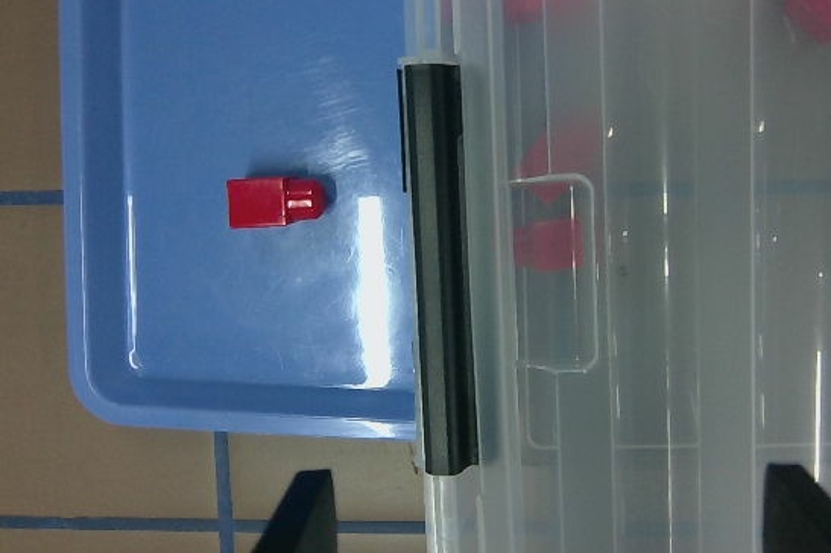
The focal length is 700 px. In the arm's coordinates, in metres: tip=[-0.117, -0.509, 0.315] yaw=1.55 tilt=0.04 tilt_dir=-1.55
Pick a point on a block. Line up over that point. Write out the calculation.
Block: pixel (272, 202)
Where the gripper would land: (529, 265)
Offset right in the picture ≈ -0.162 m
Offset up in the picture ≈ 0.045 m
Picture right, in the arm's axes = (cos(yaw), sin(yaw)) = (cos(1.55), sin(1.55)) = (0.021, 1.000)
Picture up, in the arm's axes = (-sin(yaw), cos(yaw)) = (-1.000, 0.021)
Move = offset right × picture right + offset up × picture up = -0.162 × (0.021, 1.000) + 0.045 × (-1.000, 0.021) = (-0.048, -0.161) m
New position = tip + move = (-0.117, -0.509) + (-0.048, -0.161) = (-0.165, -0.670) m
Length of the move = √((-0.048)² + (-0.161)²) = 0.168 m
Already lined up (within 0.02 m)? 0.168 ≥ 0.02, so no
